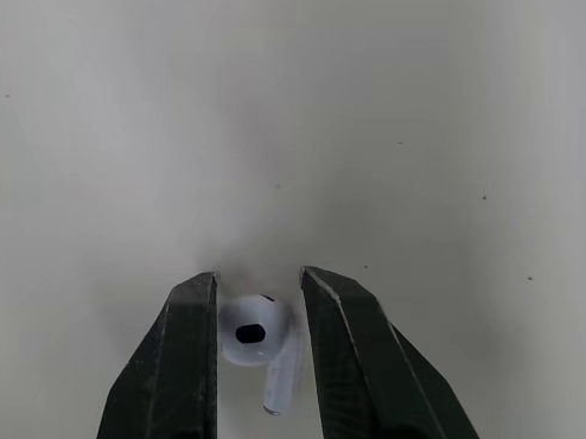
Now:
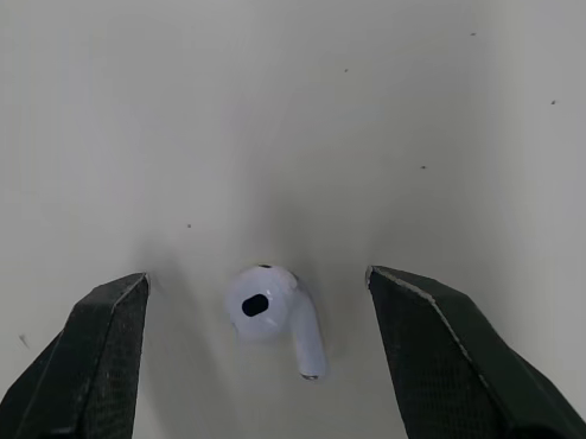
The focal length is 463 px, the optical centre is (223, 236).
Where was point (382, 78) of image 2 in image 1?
[298, 155]
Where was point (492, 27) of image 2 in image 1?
[399, 97]
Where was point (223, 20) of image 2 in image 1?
[139, 115]
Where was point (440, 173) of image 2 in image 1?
[364, 235]
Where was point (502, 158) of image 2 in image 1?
[422, 216]
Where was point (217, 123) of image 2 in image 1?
[146, 209]
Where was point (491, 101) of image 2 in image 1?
[406, 165]
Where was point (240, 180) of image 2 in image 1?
[174, 259]
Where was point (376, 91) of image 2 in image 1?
[293, 167]
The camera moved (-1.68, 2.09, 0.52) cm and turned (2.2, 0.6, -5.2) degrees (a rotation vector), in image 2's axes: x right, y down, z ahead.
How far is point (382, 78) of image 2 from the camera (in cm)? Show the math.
Same point in image 1: (298, 155)
Lens distortion: small
With the camera's turn undone = (298, 155) rotated by (-2.2, -0.6, 5.2) degrees = (299, 180)
Disparity in y = 180 − 78 = 102 px
Pixels from centre = 180 − 236 = -56 px
Depth = (focal length × move down − pixels from centre × move ahead) ÷ disparity = (463 × 2.09 − (-56) × 0.52) ÷ 102 = (967.67 − (-29.12)) ÷ 102 = 996.79 ÷ 102 = 9.8 cm
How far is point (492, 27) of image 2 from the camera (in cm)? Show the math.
Same point in image 1: (399, 97)
Lens distortion: small
With the camera's turn undone = (399, 97) rotated by (-2.2, -0.6, 5.2) degrees = (403, 133)
Disparity in y = 133 − 27 = 106 px
Pixels from centre = 133 − 236 = -103 px
Depth = (focal length × move down − pixels from centre × move ahead) ÷ disparity = (463 × 2.09 − (-103) × 0.52) ÷ 106 = (967.67 − (-53.56)) ÷ 106 = 1021.23 ÷ 106 = 9.6 cm
